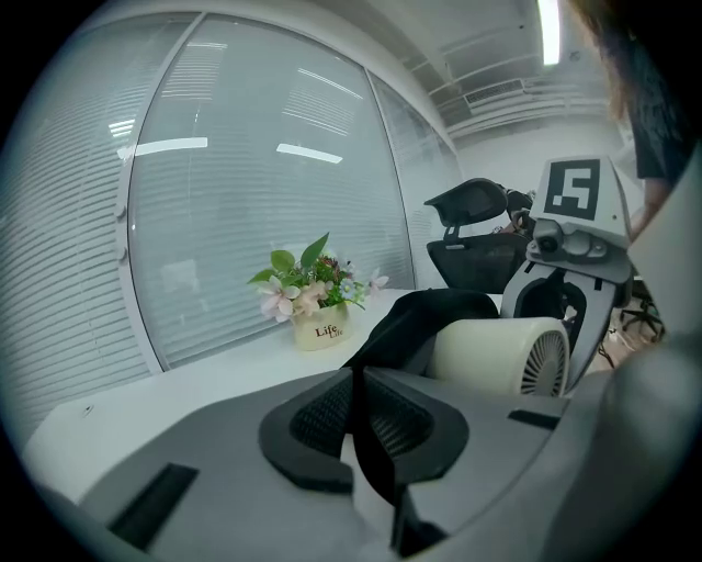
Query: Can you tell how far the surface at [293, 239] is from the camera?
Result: 19.0 in.
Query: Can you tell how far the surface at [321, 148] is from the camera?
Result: 21.0 in.
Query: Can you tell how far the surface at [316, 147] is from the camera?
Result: 20.3 in.
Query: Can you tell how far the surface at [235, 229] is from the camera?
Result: 14.5 in.
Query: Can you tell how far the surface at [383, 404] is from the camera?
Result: 3.2 in.
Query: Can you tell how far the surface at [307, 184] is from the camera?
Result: 19.9 in.
